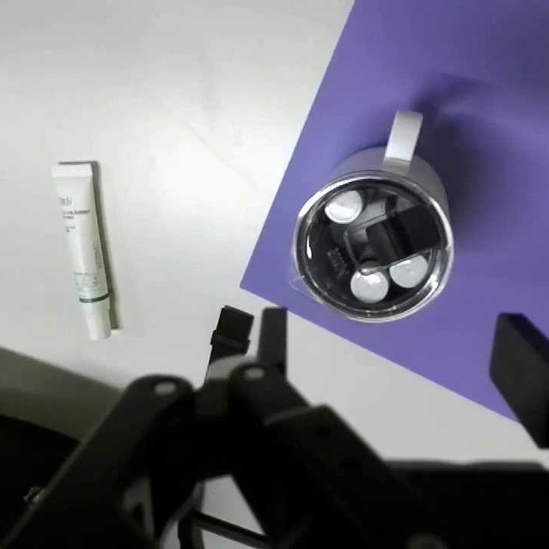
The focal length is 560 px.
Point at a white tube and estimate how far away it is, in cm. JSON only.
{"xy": [70, 174], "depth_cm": 42.7}
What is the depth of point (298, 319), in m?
0.436
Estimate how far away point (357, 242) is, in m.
0.308
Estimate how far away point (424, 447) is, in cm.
45.2
